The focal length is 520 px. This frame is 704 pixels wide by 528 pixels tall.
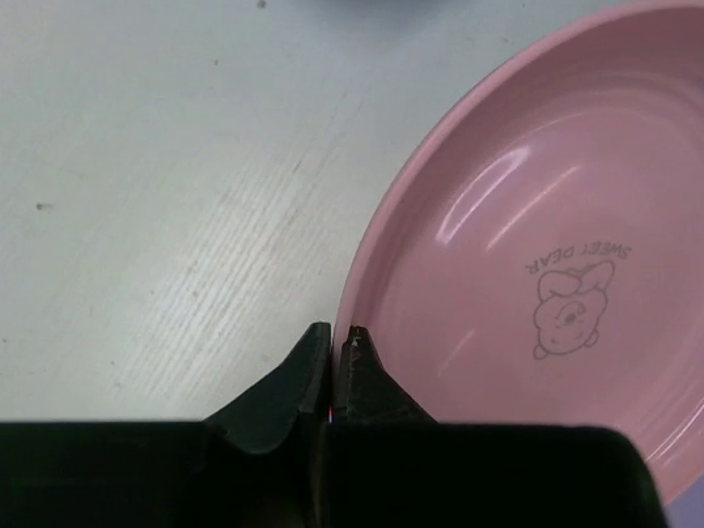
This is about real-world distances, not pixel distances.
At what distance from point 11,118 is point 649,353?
0.398m

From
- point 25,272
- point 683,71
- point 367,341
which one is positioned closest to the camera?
point 367,341

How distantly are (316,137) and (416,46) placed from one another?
0.102 meters

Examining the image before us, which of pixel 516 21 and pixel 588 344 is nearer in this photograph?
pixel 588 344

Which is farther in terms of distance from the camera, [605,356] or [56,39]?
[56,39]

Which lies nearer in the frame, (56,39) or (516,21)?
(56,39)

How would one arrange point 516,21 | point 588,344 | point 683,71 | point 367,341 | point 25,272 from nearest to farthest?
point 367,341
point 683,71
point 588,344
point 25,272
point 516,21

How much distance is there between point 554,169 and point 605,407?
0.109 m

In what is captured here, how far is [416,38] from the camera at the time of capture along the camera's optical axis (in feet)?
1.234

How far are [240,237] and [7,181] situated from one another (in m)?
0.155

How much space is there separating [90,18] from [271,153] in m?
0.157

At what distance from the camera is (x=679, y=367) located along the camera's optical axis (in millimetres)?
214

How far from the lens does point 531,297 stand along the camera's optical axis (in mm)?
179

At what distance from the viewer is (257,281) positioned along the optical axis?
1.111 ft

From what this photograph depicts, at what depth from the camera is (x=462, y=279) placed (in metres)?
0.167

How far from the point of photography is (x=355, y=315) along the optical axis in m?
0.143

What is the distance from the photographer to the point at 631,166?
17.3cm

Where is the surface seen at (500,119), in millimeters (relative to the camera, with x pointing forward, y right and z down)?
(146, 42, -41)

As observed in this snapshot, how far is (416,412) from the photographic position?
0.277 ft

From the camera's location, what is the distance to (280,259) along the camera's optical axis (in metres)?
0.342

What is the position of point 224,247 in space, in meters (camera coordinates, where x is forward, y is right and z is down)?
(0.340, -0.084, -0.011)

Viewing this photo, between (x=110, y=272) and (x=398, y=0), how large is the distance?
0.915 feet

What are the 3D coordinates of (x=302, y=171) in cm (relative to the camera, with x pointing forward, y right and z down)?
(35.3, -3.3, -6.3)
